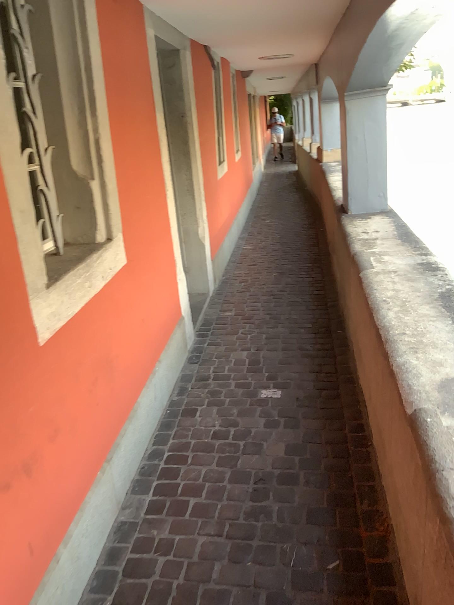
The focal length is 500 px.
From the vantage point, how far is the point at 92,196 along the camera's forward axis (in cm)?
201

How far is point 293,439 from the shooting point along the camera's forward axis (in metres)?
2.29

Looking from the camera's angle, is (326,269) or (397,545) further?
(326,269)

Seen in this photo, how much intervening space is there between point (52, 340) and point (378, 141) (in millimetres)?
3001

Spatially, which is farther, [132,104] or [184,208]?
[184,208]

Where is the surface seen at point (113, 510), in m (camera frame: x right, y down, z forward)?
(-0.43, 0.79, 1.91)

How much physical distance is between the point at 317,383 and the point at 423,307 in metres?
0.89

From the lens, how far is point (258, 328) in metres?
3.55

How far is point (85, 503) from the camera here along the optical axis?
5.51 ft

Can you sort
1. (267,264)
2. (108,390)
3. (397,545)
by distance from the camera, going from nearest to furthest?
(397,545), (108,390), (267,264)

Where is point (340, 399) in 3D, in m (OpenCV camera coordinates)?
(0.58, 0.50, 2.58)

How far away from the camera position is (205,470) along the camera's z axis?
2.14m

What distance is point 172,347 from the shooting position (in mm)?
2953

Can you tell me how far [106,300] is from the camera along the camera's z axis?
6.66ft

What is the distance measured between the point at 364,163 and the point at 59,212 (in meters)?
2.52

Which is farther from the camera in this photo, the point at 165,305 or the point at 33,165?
the point at 165,305

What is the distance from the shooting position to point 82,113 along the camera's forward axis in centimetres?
192

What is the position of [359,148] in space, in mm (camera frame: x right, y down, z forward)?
(967, -1117, 3711)

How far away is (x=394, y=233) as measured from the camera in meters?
3.12

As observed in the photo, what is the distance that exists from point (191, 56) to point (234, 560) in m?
3.60

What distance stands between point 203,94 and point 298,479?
11.0 feet

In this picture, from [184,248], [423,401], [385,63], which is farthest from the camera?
[184,248]

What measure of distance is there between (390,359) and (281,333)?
174 cm
